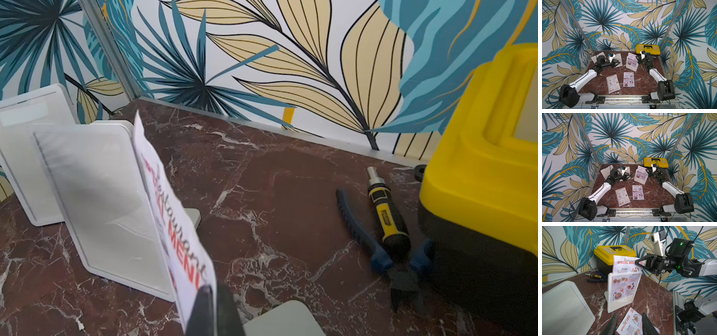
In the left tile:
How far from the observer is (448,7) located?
35.2 cm

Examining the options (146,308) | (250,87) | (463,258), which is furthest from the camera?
(250,87)

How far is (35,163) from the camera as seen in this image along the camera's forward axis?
0.45 m

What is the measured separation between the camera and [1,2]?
1.703 feet

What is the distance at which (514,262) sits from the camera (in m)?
0.24

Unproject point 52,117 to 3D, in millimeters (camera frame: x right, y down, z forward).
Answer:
(-344, -72, 417)

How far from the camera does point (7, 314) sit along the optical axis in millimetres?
394

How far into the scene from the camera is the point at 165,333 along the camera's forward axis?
1.155ft

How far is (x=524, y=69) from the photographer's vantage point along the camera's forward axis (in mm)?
267

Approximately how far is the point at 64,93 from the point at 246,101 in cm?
33.6

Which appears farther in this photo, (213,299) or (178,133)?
(178,133)

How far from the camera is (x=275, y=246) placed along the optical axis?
0.41m

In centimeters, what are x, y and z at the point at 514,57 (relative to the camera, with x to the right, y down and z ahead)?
(19.5, -8.6, 27.8)

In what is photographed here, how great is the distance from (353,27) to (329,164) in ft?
0.62

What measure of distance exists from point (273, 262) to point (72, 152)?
0.27 m

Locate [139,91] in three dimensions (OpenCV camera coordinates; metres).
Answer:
(-0.386, -0.211, 0.822)

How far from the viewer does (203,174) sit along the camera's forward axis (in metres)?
0.53

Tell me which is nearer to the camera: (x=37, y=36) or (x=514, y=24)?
(x=514, y=24)

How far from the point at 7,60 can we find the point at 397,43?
0.77 m

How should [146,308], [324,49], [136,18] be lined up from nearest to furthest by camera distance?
1. [146,308]
2. [324,49]
3. [136,18]

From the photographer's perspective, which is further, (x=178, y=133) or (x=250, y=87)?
(x=178, y=133)

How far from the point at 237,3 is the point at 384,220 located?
367 mm

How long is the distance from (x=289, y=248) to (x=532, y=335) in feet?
0.69
